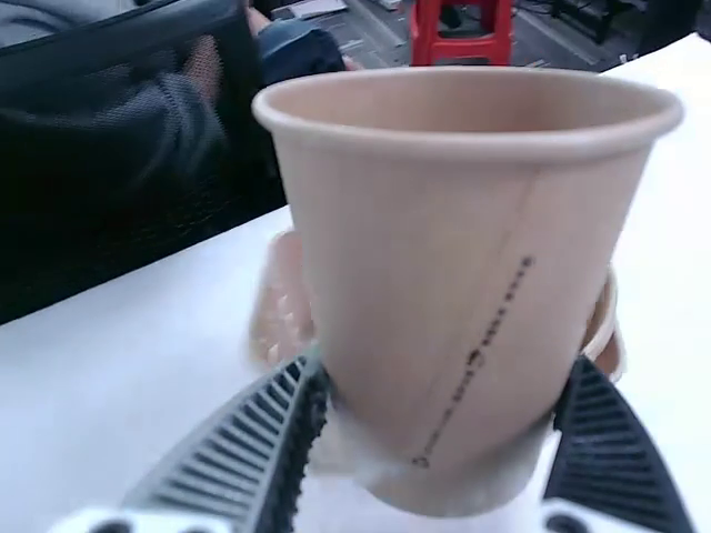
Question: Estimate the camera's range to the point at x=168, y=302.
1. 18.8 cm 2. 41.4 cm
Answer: 2. 41.4 cm

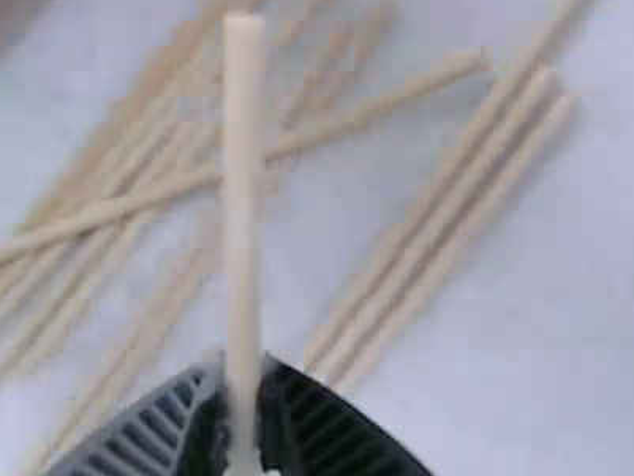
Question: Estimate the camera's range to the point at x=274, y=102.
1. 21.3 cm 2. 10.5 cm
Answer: 1. 21.3 cm

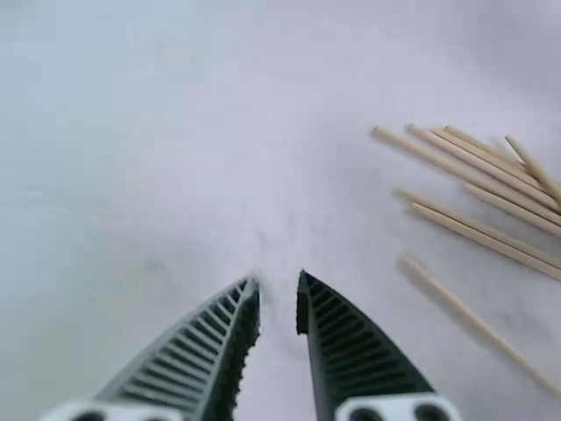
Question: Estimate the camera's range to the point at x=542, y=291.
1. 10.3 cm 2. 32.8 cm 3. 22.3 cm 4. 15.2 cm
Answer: 3. 22.3 cm

